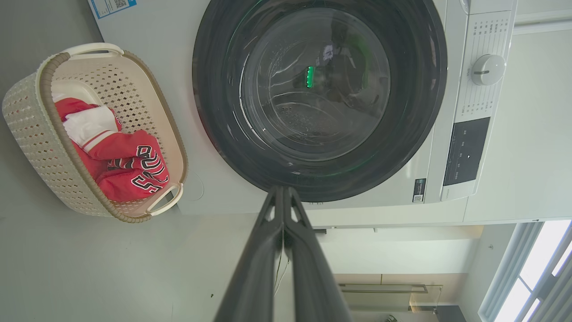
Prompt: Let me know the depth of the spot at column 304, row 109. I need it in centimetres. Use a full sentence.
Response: From the lens, the spot at column 304, row 109 is about 45.5 centimetres away.

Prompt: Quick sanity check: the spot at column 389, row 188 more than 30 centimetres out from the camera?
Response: Yep

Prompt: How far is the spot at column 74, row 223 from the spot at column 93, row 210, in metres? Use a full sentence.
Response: The estimated distance from the spot at column 93, row 210 to the spot at column 74, row 223 is 0.110 metres.

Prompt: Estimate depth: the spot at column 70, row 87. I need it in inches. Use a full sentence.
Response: From the lens, the spot at column 70, row 87 is about 12.8 inches away.

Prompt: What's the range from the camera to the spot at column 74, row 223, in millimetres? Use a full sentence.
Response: The z-distance from the camera to the spot at column 74, row 223 is 350 millimetres.

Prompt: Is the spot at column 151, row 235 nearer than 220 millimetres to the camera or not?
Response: Nope

